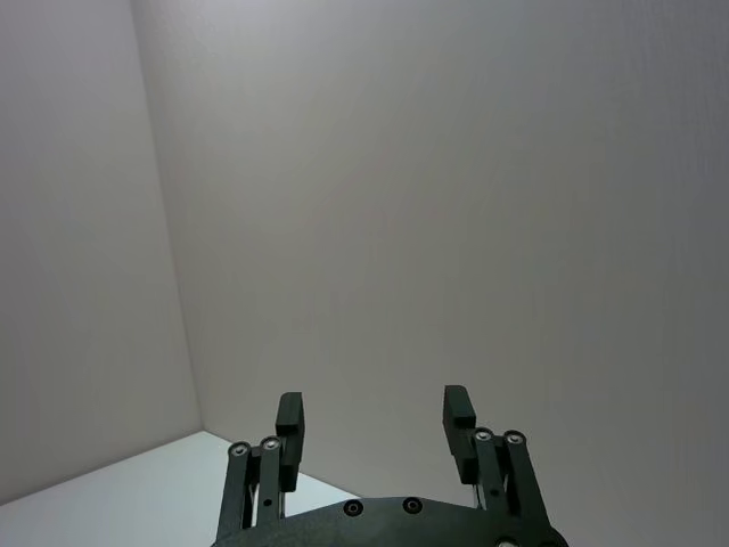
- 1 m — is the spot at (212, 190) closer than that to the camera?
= Yes
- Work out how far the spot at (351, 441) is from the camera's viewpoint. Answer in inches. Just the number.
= 21.7
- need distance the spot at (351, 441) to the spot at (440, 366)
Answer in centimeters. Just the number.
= 18.6
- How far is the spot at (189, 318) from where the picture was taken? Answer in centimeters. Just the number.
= 84.5
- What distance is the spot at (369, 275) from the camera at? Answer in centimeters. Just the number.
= 48.7
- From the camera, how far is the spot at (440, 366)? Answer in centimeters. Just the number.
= 43.5
